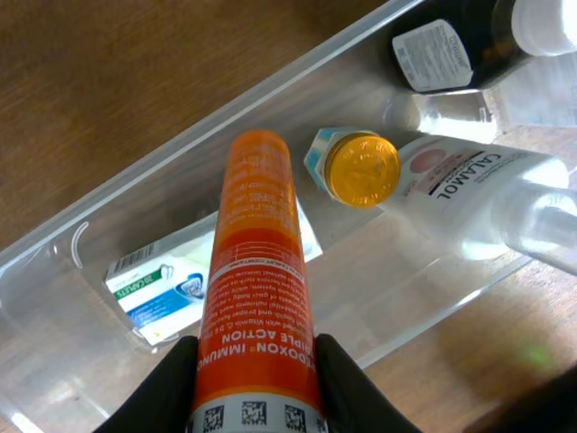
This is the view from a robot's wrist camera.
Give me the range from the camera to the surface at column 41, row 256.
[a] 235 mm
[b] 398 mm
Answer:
a
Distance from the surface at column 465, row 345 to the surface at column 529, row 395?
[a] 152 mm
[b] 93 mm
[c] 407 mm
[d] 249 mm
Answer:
b
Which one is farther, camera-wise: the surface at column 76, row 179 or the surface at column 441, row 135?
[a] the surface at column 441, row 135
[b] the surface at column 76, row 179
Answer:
a
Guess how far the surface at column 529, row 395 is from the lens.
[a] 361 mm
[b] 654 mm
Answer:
a
